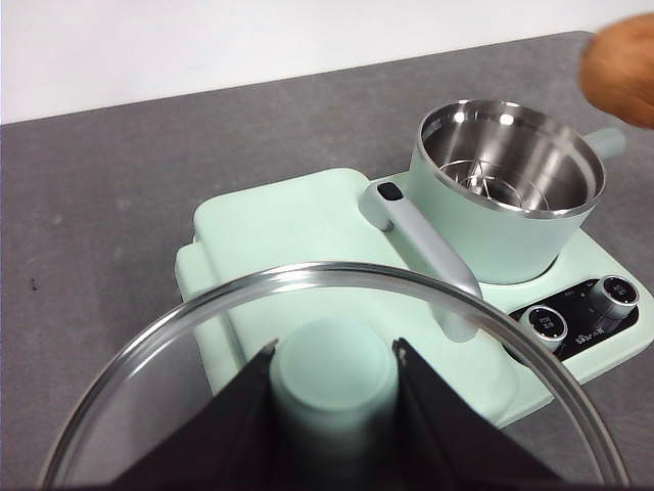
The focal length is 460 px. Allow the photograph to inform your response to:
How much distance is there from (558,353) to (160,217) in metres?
0.402

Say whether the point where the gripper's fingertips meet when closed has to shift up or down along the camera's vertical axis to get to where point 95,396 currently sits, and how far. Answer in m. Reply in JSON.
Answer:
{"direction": "down", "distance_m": 0.020}

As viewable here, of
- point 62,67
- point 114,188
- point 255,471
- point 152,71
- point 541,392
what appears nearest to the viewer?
point 255,471

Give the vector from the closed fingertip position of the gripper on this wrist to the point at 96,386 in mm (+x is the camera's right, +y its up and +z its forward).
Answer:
(-74, -17, 13)

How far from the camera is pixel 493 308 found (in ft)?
0.564

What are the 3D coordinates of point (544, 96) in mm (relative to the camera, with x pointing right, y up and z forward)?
(336, 240, 751)

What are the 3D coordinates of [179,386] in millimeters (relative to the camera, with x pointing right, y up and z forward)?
(-54, -48, 161)

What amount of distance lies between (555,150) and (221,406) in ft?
1.420

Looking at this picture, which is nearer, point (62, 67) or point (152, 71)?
point (62, 67)

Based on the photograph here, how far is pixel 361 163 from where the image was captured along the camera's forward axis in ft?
1.945

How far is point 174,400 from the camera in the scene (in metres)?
0.159

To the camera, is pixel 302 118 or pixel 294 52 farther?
pixel 294 52

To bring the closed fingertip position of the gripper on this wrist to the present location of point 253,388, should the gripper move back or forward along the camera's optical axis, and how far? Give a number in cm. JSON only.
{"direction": "back", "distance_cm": 3.9}

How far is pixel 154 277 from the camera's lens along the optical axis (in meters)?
0.446

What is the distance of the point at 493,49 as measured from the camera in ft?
2.795

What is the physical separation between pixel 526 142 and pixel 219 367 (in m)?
0.382

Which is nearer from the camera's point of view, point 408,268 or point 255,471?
point 255,471

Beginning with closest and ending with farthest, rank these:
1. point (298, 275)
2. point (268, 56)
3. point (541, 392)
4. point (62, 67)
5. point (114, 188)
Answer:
1. point (298, 275)
2. point (541, 392)
3. point (114, 188)
4. point (62, 67)
5. point (268, 56)

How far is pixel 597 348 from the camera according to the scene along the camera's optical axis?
369mm

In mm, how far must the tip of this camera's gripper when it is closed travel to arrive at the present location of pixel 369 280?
57

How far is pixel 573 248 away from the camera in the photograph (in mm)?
441

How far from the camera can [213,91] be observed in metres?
0.678

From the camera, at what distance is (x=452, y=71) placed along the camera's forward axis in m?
0.782

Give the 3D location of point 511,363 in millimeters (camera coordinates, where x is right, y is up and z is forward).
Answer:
(120, -80, 316)

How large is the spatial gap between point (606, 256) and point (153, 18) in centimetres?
57.7

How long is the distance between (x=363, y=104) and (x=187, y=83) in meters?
0.252

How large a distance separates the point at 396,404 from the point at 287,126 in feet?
1.894
